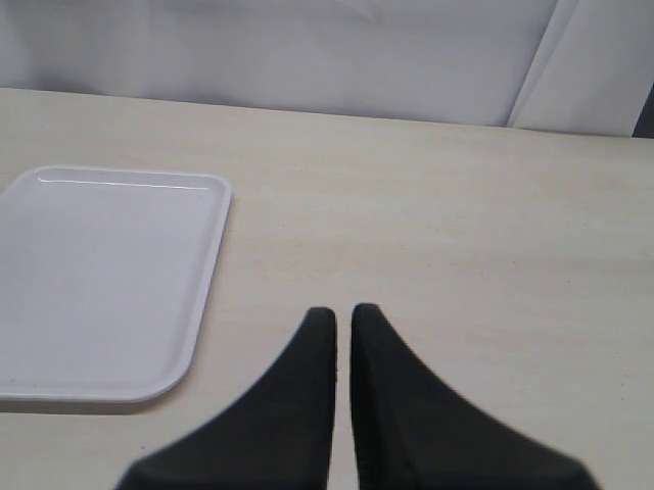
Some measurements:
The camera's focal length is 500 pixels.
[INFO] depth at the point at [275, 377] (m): 0.082
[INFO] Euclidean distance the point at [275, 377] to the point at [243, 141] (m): 0.551
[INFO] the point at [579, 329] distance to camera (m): 0.391
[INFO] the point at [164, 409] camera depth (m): 0.308
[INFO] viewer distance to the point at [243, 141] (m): 0.611
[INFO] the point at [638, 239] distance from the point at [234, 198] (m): 0.399
